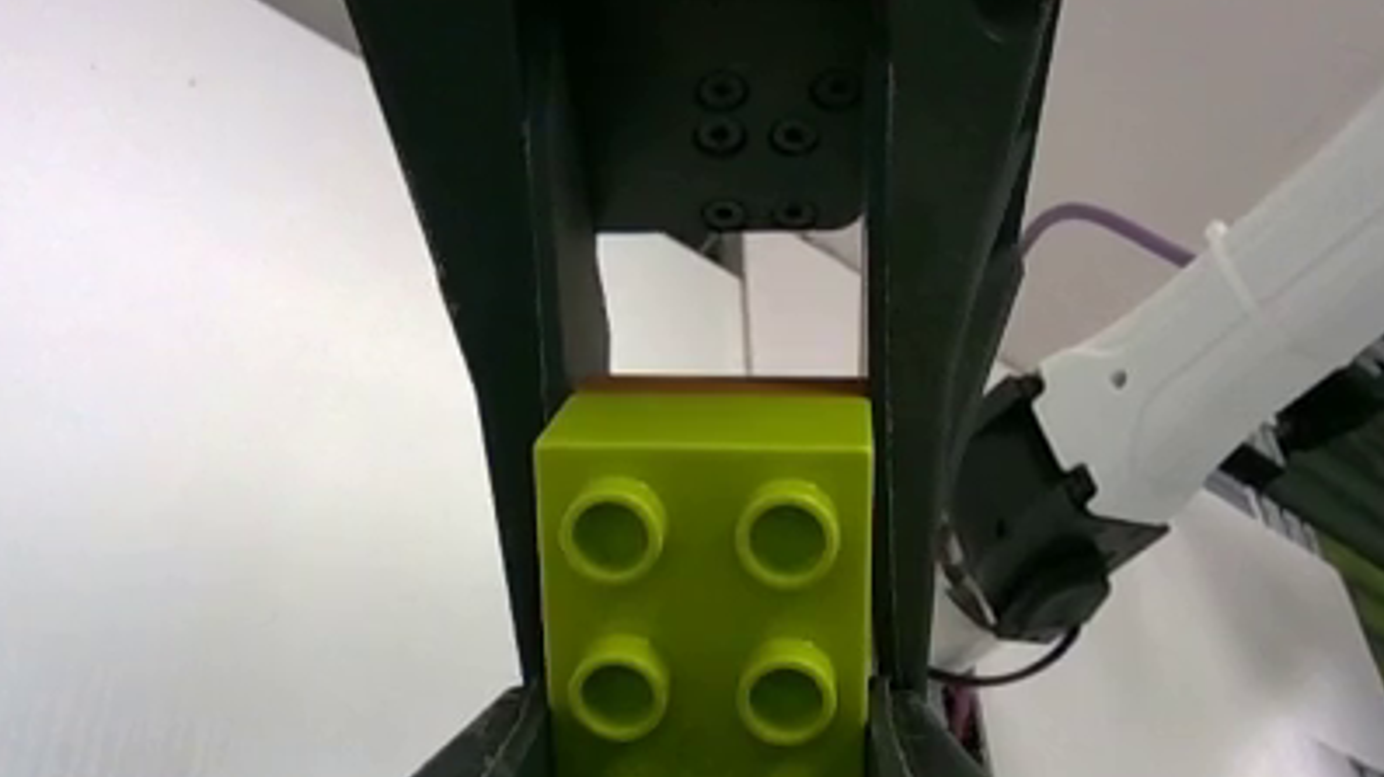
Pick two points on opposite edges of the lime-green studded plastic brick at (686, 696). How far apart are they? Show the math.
Physical size ≈ 3.1 cm
Opposite edges: (549, 696), (866, 696)
Apparent size = 866 − 549 = 317 px
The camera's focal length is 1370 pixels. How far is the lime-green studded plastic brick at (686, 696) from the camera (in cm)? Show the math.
Distance = focal length × physical size / apparent size = 1370 × 3.1 / 317 = 13.4 cm
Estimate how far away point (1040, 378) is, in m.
0.518
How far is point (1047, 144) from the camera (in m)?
0.782
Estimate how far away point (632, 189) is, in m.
0.178
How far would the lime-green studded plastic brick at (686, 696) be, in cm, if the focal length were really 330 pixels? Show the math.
Distance = focal length × physical size / apparent size = 330 × 3.1 / 317 = 3.2 cm
